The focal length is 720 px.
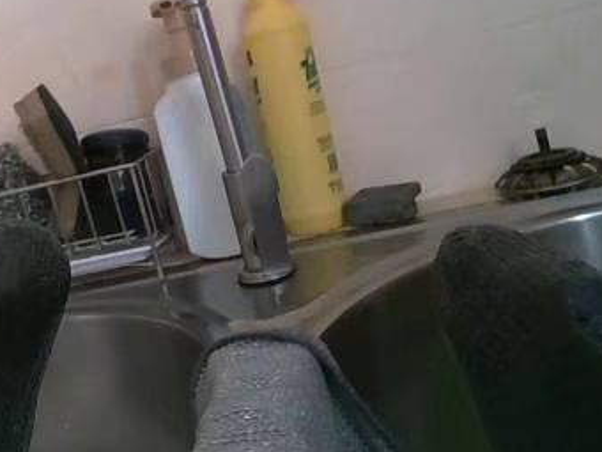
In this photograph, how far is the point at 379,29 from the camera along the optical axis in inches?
21.44

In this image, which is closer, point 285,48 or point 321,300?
point 321,300

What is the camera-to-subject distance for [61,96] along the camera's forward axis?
1.855ft

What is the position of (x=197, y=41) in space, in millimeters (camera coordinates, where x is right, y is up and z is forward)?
(-64, 114, 433)

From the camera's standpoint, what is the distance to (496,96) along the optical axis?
557 millimetres

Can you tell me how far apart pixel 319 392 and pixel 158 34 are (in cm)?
33.4

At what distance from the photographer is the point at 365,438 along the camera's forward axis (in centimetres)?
36.2

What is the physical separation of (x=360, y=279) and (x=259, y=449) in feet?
0.642

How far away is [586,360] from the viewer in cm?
7.3

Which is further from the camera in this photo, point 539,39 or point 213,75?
point 539,39

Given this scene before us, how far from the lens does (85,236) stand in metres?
0.525

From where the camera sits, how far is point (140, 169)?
520 millimetres

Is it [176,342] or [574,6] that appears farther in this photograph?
[574,6]

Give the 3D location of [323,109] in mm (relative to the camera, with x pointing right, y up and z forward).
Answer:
(15, 87, 532)

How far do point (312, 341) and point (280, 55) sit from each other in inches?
9.11

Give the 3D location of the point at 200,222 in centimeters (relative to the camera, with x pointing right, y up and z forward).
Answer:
(-7.4, 0.3, 52.3)

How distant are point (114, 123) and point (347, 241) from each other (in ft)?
0.705

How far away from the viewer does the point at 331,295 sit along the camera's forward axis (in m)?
0.432

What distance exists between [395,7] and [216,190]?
19.3 cm

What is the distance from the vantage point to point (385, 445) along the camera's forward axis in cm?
36.5

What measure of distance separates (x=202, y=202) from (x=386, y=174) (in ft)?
0.490
